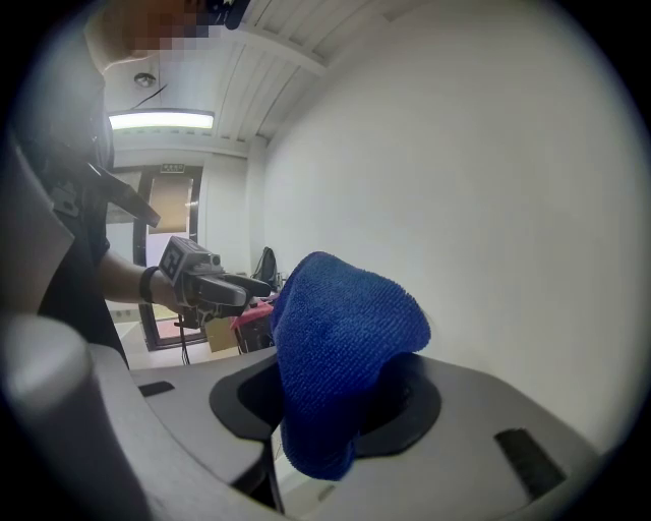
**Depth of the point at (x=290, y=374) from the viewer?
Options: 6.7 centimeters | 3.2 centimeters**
6.7 centimeters

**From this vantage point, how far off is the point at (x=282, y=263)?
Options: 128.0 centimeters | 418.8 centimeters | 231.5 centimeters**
128.0 centimeters

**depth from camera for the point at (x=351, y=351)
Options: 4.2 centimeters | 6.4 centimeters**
6.4 centimeters

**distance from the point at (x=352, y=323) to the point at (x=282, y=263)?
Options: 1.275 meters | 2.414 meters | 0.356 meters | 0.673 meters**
1.275 meters

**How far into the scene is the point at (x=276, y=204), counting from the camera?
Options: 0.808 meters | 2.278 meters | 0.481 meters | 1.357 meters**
1.357 meters

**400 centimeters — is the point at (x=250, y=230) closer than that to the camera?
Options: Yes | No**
Yes

